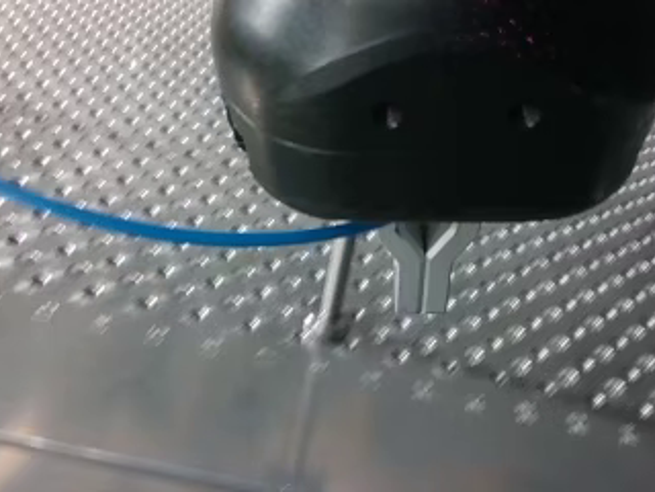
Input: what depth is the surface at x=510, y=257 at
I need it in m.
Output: 0.316
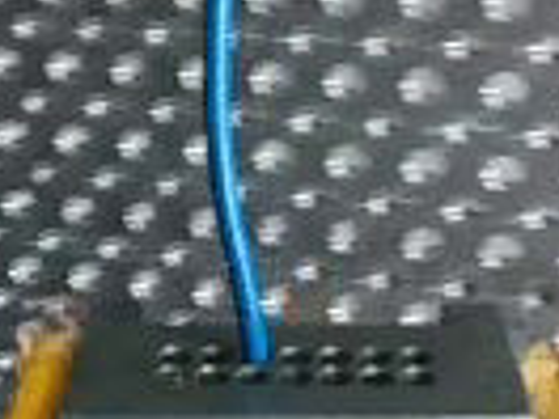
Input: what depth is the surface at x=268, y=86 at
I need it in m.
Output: 0.328
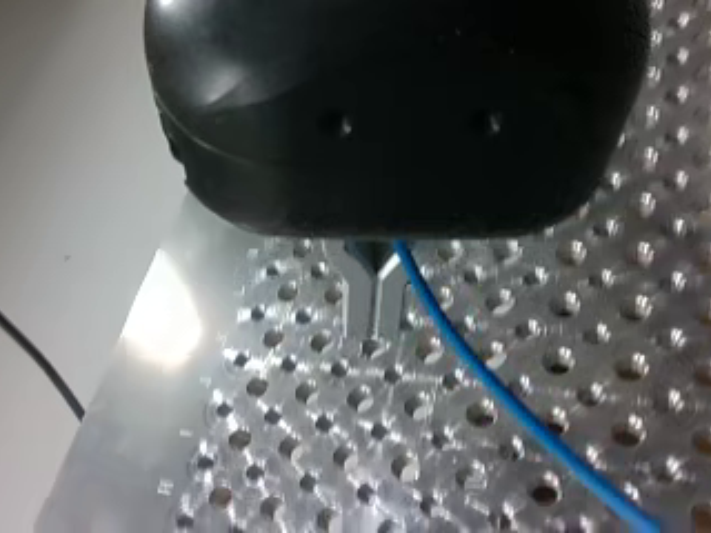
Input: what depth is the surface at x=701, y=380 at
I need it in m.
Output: 0.196
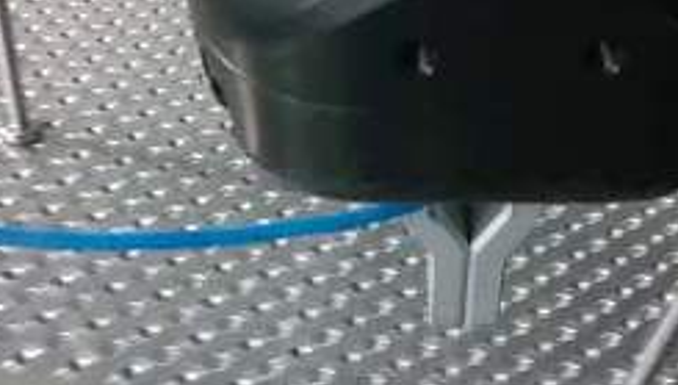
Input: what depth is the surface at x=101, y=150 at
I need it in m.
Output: 0.419
